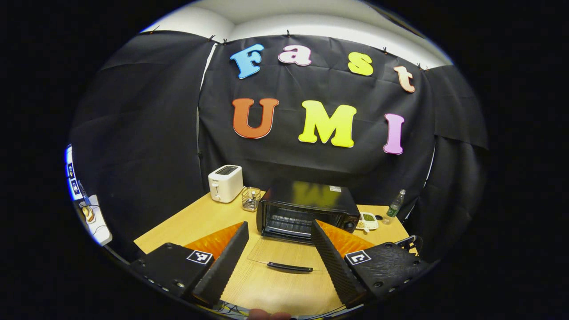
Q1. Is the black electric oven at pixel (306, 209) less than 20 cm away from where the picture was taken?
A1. No.

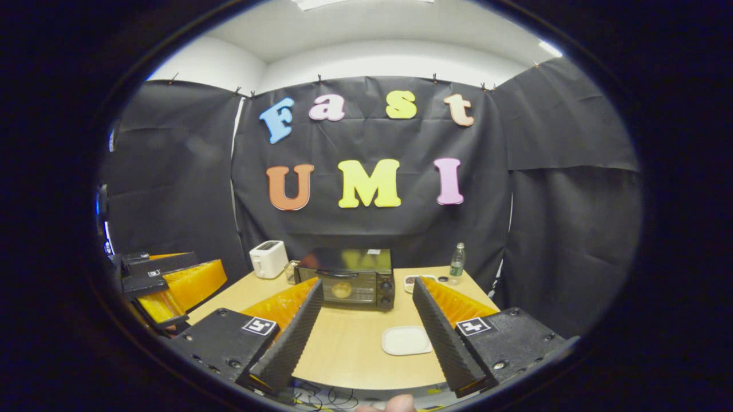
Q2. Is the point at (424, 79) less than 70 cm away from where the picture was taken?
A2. No.

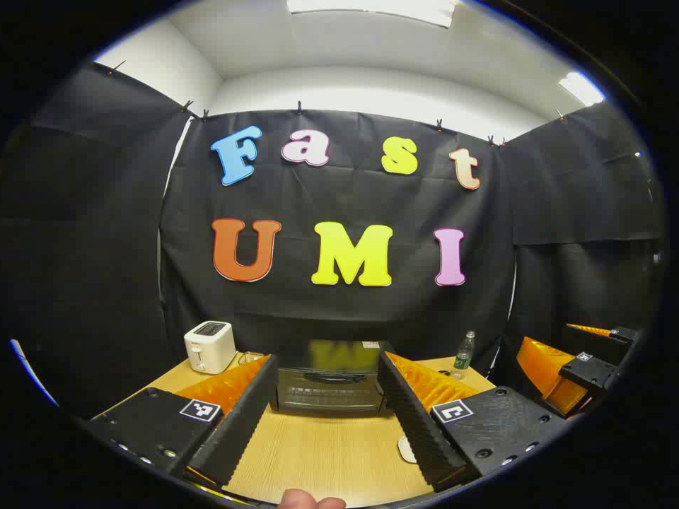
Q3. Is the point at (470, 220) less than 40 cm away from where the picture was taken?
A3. No.

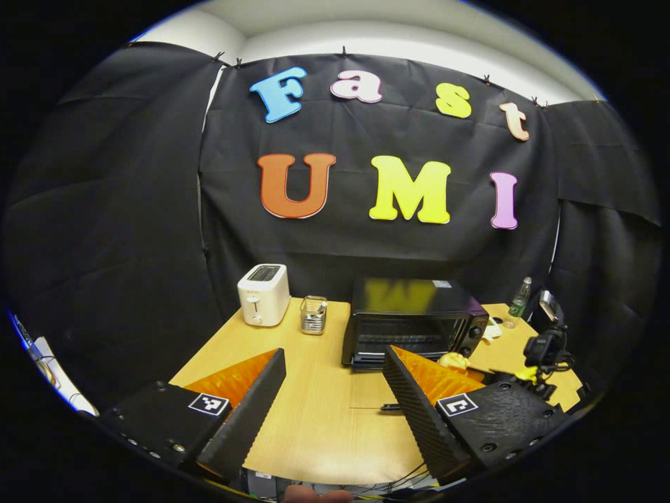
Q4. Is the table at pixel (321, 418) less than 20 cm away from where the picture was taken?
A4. No.

